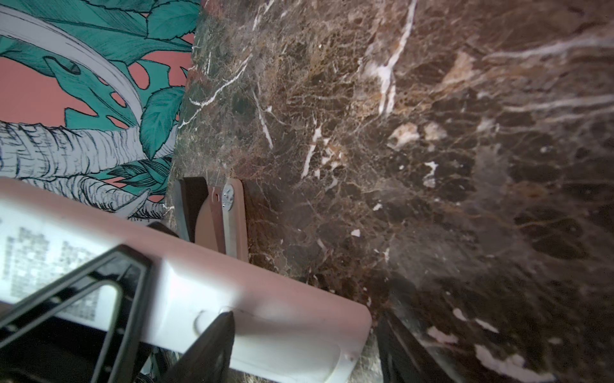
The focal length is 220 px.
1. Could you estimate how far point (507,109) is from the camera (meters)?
0.090
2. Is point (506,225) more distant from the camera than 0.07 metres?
yes
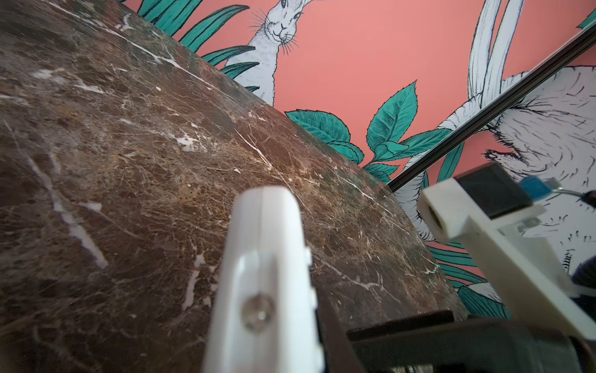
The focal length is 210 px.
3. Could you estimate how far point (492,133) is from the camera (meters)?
0.667
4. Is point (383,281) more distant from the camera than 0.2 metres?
yes
